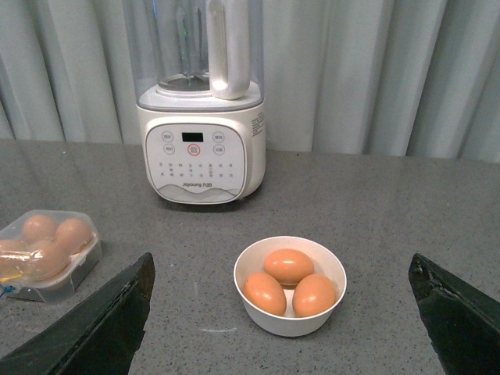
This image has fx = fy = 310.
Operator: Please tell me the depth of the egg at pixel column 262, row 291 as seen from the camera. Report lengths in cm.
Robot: That's 31.3cm.
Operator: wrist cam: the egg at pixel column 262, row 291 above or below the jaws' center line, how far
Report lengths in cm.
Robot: Move 17.4cm down.
